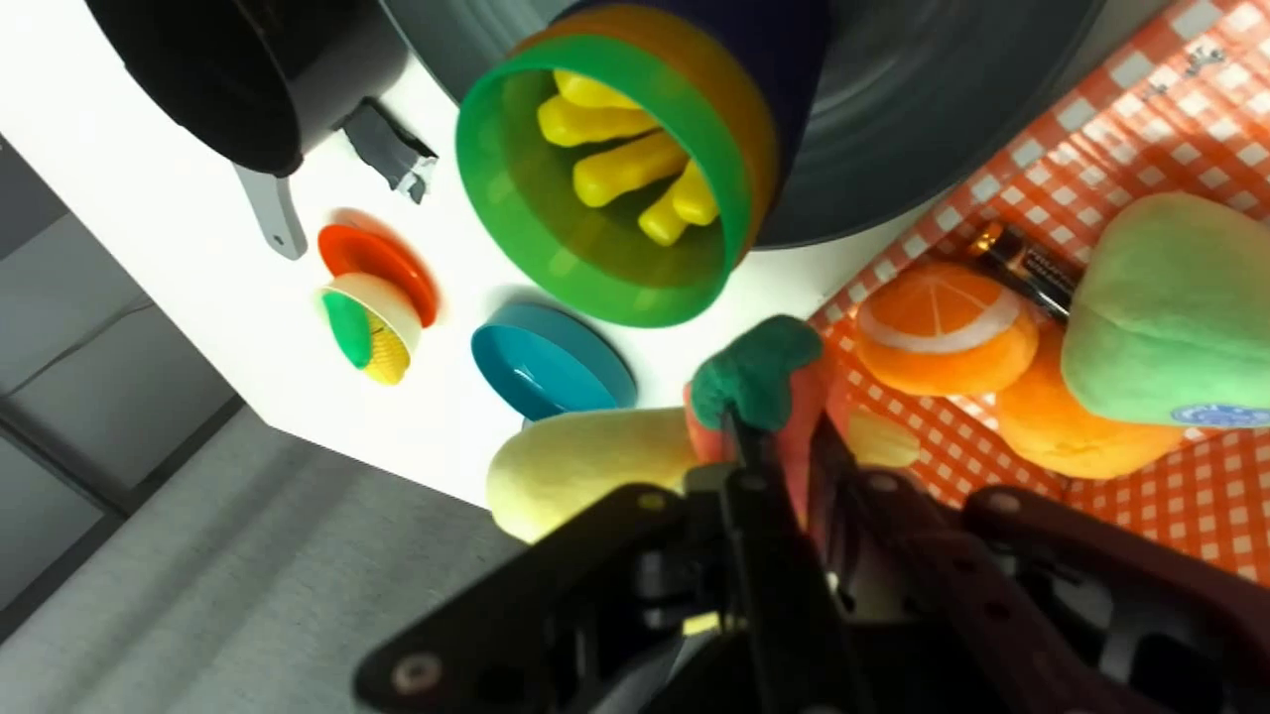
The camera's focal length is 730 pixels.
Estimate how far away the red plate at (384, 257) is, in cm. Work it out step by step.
Physical size ≈ 9.4 cm
Opposite edges: (318, 233), (436, 298)
Apparent size = sqrt((436 - 318)^2 + (298 - 233)^2) = 135 px
Distance from the camera = focal length * physical size / apparent size = 730 * 9.4 / 135 = 50.8 cm
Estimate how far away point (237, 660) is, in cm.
130.8
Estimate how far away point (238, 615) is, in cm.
136.4
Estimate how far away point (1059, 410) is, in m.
0.23
